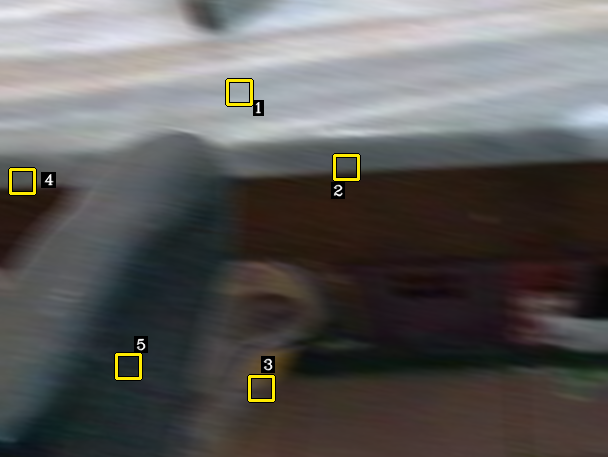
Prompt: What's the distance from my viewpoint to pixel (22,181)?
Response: Roughly 0.303 m

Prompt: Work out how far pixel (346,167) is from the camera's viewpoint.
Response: Roughly 0.278 m

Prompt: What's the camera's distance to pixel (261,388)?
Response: Roughly 1.060 m

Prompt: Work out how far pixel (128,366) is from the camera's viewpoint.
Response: Roughly 0.074 m

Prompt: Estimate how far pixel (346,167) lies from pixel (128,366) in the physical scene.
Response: Roughly 0.208 m

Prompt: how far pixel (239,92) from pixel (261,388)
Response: Roughly 0.791 m

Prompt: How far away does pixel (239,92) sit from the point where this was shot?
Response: Roughly 0.309 m

